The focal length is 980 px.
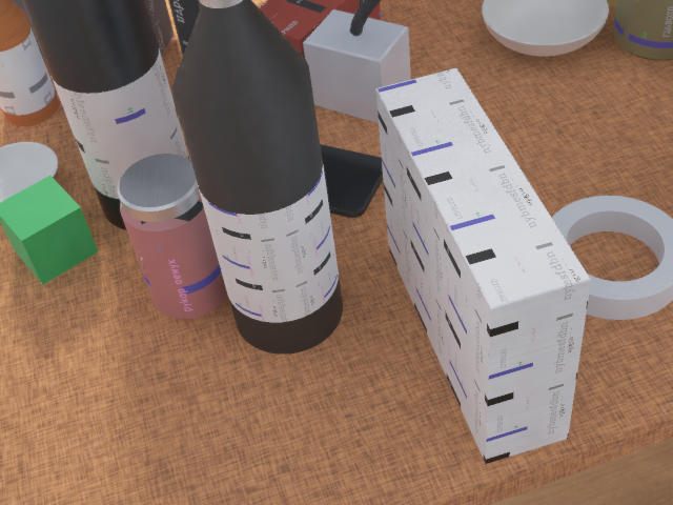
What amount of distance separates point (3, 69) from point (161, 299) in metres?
0.319

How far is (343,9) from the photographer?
0.958 metres

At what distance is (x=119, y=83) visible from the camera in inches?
29.68

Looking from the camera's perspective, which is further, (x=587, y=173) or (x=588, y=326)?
(x=587, y=173)

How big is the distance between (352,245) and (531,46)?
28.4 cm

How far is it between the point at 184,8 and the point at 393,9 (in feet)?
0.853

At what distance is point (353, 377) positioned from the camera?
0.741 meters

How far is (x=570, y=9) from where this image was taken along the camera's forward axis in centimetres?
101.7

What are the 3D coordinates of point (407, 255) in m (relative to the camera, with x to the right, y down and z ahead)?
(0.055, 0.002, 0.751)

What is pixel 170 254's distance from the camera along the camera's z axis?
2.398 ft

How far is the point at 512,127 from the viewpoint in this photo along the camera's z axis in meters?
0.915

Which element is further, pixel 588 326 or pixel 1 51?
pixel 1 51

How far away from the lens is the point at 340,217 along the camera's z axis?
857 mm

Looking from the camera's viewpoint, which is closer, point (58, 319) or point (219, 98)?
point (219, 98)

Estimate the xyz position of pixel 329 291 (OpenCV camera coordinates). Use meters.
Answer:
(-0.005, 0.030, 0.740)

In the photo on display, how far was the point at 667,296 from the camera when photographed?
2.455 feet

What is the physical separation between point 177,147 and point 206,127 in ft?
0.799
